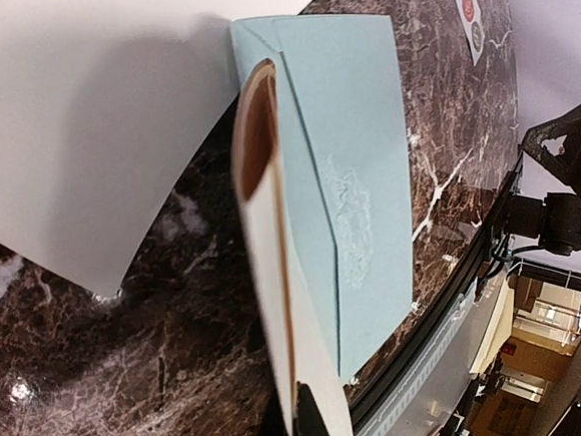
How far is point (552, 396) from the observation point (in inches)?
156.31

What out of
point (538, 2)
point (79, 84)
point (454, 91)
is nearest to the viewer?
point (79, 84)

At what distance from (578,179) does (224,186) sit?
0.813 feet

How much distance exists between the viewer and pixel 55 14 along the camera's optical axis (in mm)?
67

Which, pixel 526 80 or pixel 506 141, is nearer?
pixel 506 141

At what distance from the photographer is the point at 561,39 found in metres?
0.42

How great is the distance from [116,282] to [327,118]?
110mm

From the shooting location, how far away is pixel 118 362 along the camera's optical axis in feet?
0.33

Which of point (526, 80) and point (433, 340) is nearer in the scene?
point (433, 340)

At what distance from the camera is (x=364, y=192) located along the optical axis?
0.18 metres

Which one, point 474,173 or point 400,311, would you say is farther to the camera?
point 474,173

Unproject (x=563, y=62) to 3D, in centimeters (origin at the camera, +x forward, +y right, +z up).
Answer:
(43.6, 49.0, 27.6)

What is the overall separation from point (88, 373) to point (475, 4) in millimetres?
423

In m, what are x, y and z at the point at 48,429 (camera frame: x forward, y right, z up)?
(0.084, -0.084, -0.074)

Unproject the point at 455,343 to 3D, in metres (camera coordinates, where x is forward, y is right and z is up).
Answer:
(0.421, 0.230, -0.174)

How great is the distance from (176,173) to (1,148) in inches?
2.18

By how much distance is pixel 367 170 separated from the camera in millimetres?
179

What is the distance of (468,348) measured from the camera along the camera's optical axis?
516 millimetres

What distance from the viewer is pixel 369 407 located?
0.856 ft

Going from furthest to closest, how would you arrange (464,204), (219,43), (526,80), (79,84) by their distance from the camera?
1. (526,80)
2. (464,204)
3. (219,43)
4. (79,84)

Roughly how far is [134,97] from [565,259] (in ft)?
2.79

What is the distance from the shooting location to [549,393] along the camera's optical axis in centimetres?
402.8

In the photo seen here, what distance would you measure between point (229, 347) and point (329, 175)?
0.289 feet
